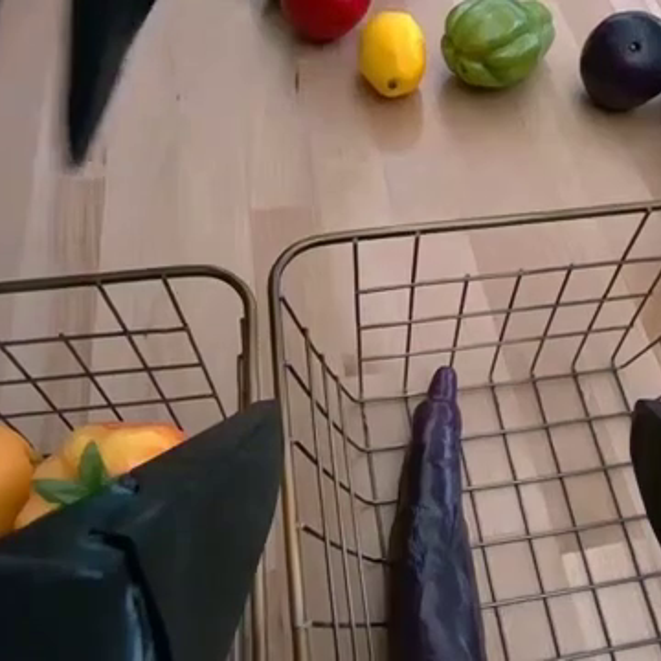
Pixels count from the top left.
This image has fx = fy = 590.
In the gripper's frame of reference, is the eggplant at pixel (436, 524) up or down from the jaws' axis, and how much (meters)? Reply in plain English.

Move 0.12 meters down.

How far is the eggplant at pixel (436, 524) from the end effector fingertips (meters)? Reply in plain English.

0.18 meters from the fingertips.

